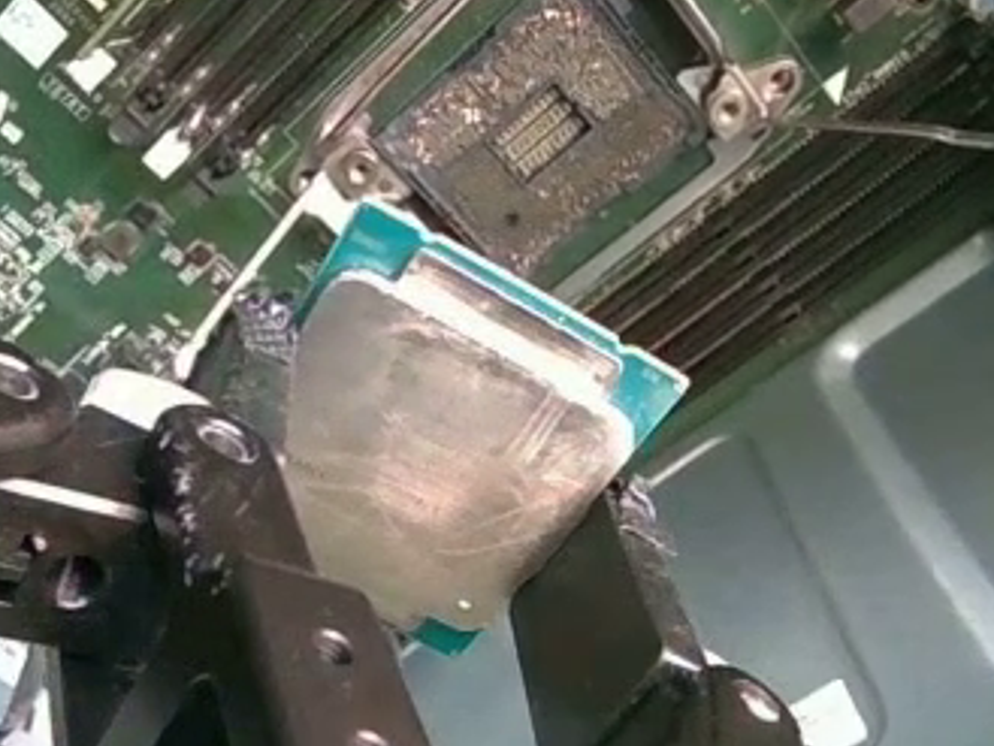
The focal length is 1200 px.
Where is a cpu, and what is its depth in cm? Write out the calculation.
Location: (451, 451)
Endpoints: (295, 355), (575, 522)
Apparent size = √((575 - 295)² + (522 - 355)²) = 326 px
True size ≈ 4.1 cm
Depth = focal length · true size / apparent size = 1200 · 4.1 / 326 = 15.1 cm
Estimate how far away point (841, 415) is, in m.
0.286
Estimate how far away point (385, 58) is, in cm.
26.5
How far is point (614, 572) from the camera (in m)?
0.139
